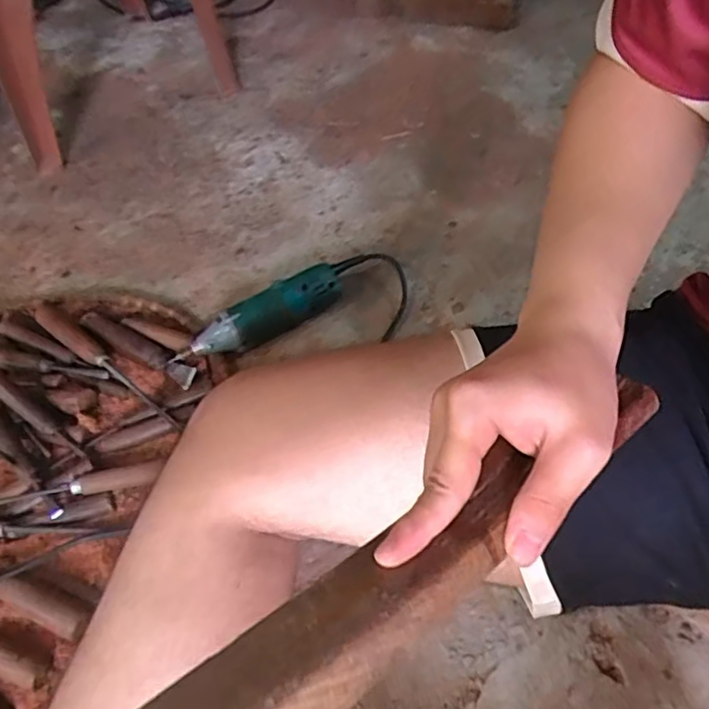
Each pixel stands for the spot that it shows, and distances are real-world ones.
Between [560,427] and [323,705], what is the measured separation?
0.492ft

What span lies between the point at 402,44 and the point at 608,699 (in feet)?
3.235

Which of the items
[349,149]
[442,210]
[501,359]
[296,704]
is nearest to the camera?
[296,704]

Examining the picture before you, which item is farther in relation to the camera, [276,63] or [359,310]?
[276,63]

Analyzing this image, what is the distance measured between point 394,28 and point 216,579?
3.091 feet

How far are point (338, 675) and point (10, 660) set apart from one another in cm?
40.7

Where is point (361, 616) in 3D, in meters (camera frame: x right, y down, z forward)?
(0.003, 0.105, 0.243)

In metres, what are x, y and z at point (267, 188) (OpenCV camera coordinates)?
(-0.125, -0.238, 0.867)

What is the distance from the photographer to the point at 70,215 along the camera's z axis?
81.8cm

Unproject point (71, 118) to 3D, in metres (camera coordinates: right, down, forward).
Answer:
(-0.391, -0.327, 0.837)

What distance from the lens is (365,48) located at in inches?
40.02

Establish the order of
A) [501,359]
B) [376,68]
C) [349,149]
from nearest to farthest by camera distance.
[501,359] → [349,149] → [376,68]

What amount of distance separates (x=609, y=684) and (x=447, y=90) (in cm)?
85.9

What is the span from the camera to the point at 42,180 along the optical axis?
0.826 m

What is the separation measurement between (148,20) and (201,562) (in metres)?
0.860

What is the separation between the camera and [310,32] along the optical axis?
101.9 cm

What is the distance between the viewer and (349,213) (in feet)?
2.716

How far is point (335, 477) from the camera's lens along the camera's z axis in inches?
17.11

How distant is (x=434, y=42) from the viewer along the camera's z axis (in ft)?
3.418

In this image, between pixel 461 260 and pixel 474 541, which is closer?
pixel 474 541

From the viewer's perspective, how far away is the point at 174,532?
432mm

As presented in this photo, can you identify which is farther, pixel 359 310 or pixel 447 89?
pixel 447 89

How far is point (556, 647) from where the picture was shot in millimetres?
495
